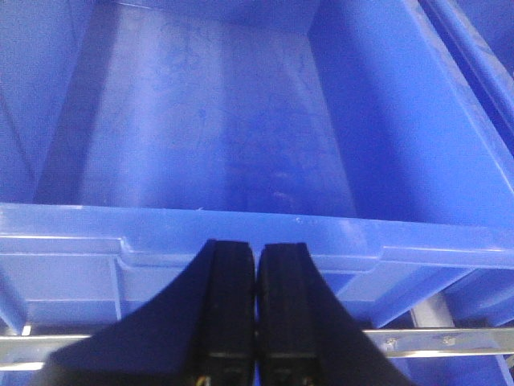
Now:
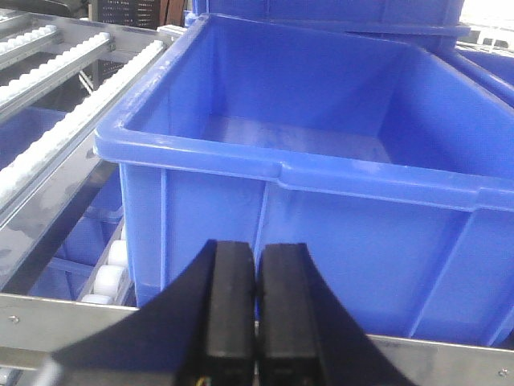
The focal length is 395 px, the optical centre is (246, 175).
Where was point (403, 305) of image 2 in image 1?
hidden
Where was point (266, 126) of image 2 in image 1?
[172, 22]
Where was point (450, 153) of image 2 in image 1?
[375, 92]
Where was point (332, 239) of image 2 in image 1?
hidden
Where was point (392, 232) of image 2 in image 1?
hidden
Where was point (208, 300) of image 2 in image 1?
on the gripper
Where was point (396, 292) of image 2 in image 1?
hidden
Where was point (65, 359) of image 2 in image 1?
on the gripper
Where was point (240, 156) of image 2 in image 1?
[58, 231]
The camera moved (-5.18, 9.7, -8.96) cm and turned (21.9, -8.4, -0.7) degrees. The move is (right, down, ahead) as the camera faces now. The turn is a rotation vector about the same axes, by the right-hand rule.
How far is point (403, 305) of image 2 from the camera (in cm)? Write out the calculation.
Match in image 1: hidden, so can't triangulate
Depth by eye ≈ 31.5 cm
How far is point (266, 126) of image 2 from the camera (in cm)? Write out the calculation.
Match in image 1: (172, 22)
Lens distortion: small
With the camera's turn undone = (172, 22) rotated by (-21.9, 8.4, 0.7) degrees = (235, 181)
Shift in y = 181 - 126 = 55 px
Pixels from centre = 181 - 175 = 6 px
Depth = (focal length * move down - pixels from centre * move ahead) / shift = (395 * 9.7 - 6 * (-8.96)) / 55 = (3831.5 - (-53.76)) / 55 = 3885.26 / 55 = 70.6 cm
